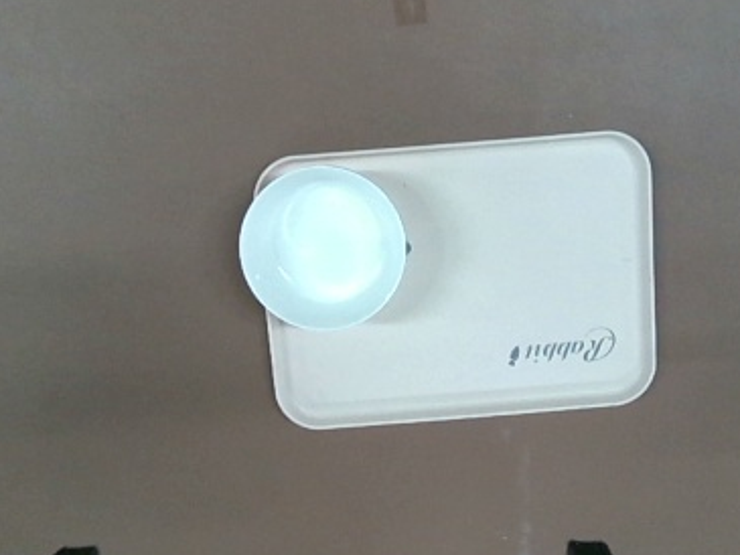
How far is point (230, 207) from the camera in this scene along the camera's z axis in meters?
0.612

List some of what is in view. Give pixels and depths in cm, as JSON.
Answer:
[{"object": "tray", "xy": [544, 272], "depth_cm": 61.7}]

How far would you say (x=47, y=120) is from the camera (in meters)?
0.602

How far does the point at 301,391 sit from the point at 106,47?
0.305 meters

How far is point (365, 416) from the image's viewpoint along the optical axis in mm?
641

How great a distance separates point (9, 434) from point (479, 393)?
38.5cm

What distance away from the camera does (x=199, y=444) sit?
64.8 cm

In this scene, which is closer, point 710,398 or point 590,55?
point 590,55

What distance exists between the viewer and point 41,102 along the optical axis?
0.599 m

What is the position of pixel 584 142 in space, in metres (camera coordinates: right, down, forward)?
(0.165, -0.104, 0.598)

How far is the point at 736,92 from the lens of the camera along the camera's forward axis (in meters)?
0.591

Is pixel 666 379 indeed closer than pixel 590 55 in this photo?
No

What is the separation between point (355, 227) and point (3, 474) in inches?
14.17

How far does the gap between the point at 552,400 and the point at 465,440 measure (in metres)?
0.078

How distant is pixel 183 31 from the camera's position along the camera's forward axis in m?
0.588

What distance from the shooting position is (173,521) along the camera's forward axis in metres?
0.660

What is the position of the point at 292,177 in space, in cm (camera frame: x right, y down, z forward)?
(-5.5, -7.2, 56.7)
